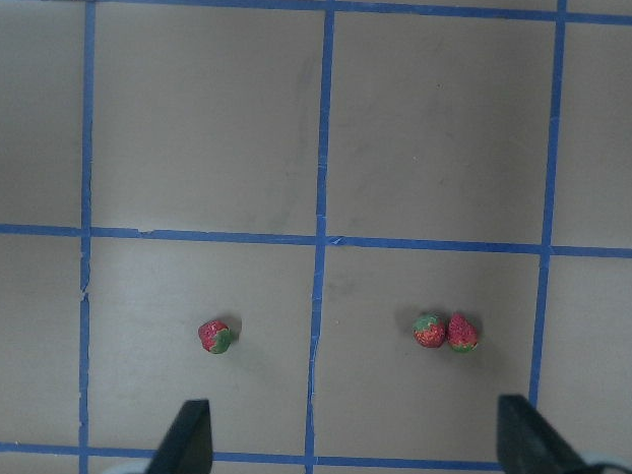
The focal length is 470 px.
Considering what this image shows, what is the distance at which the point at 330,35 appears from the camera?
47.7 cm

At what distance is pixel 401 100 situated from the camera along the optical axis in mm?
482

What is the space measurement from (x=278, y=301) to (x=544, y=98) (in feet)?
1.130

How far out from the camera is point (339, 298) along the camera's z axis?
498mm

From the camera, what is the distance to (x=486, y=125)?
0.485 m

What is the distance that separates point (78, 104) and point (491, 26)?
0.426m

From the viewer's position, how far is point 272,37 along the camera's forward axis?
0.476 m

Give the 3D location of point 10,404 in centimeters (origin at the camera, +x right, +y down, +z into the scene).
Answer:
(-32.7, 17.9, 50.2)

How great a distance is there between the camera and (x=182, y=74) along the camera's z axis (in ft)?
1.568

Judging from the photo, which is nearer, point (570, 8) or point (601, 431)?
point (570, 8)

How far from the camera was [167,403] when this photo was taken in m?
0.504

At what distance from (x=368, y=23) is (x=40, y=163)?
1.193 feet

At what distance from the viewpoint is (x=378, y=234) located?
0.493 m

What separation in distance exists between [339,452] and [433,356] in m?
0.145

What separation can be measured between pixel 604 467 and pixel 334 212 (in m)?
0.395

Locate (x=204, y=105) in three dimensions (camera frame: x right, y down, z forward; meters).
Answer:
(-0.113, -0.134, 0.480)

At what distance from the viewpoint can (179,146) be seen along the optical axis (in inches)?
19.03

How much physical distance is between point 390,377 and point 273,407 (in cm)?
12.9

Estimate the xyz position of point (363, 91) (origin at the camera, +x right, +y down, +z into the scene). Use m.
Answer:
(0.048, -0.148, 0.481)
